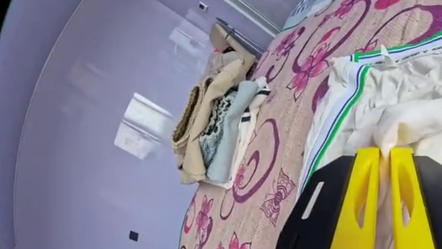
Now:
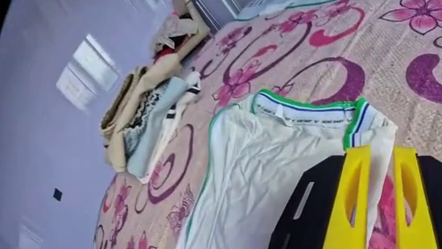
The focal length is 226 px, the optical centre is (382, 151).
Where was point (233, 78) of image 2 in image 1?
[304, 65]
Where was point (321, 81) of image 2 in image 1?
[407, 26]
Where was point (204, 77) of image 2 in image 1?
[270, 80]
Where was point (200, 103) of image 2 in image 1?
[274, 99]
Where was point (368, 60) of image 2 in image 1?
out of view
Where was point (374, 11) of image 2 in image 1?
out of view
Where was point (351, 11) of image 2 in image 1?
out of view
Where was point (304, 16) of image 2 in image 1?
out of view
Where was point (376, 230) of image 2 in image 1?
out of view
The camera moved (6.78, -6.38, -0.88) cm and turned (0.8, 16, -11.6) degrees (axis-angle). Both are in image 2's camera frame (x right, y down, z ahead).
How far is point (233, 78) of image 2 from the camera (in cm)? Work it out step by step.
Match in image 1: (304, 65)
Lens distortion: too large to triangulate
Estimated depth ≈ 39.1 cm
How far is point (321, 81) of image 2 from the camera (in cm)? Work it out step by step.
Match in image 1: (407, 26)
Lens distortion: too large to triangulate
Estimated depth ≈ 27.9 cm
